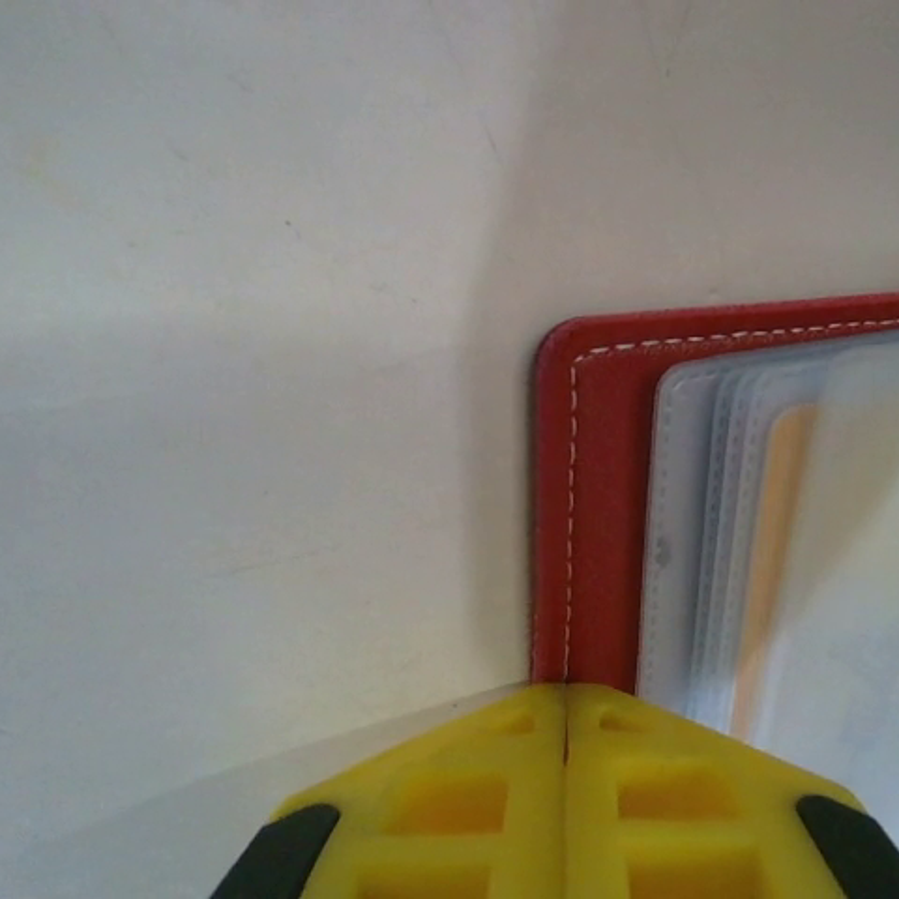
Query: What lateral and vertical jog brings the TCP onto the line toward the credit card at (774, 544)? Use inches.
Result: Right 1.0 inches; up 0.9 inches.
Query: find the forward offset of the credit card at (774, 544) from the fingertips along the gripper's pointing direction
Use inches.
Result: About 0.3 inches.
